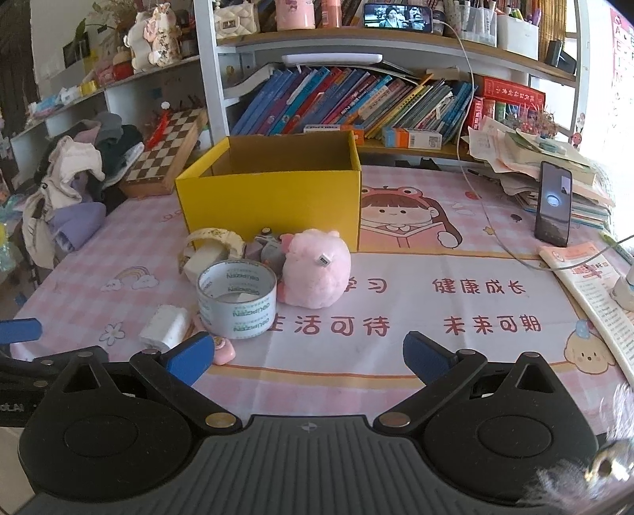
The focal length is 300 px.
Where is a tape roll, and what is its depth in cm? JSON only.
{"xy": [236, 290], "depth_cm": 33.9}
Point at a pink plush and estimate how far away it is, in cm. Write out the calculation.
Position in the image: (311, 285)
Opposite edges: (312, 308), (317, 229)
Size in the image = sqrt((317 - 312)**2 + (308 - 229)**2) = 79 px
True size ~ 8.2 cm
Distance = focal length * true size / size in the image = 300 * 8.2 / 79 = 31.1 cm
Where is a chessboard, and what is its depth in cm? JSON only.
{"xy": [153, 174], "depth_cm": 58.1}
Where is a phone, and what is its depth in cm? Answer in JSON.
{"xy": [555, 186], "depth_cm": 39.1}
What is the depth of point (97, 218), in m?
0.492
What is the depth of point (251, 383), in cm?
25.4
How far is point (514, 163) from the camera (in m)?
0.450
